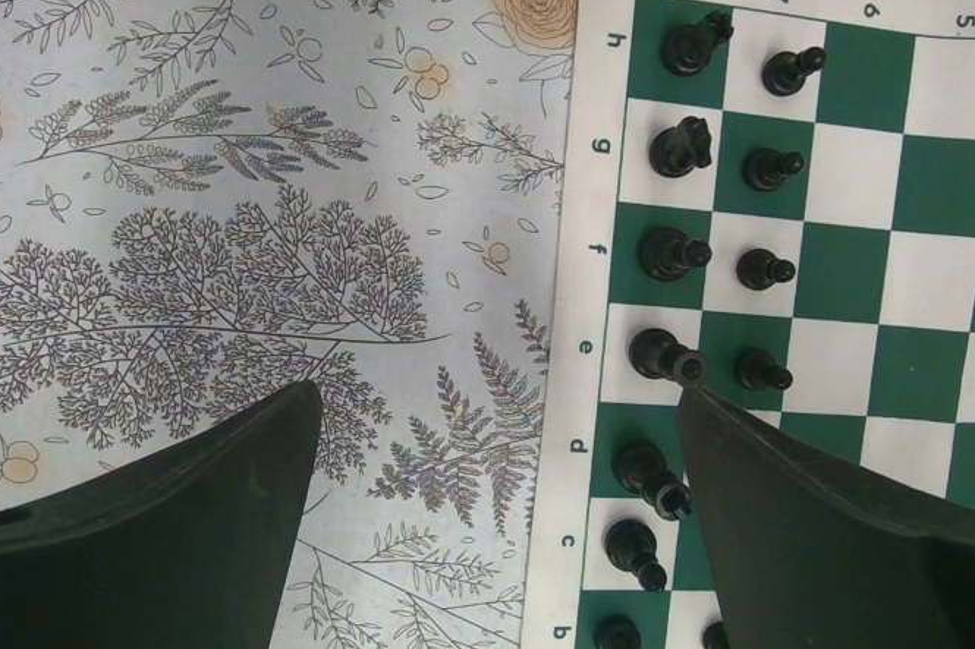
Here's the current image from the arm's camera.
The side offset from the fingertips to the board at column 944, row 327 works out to 17.5 centimeters right.
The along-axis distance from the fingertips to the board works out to 7.6 centimeters.
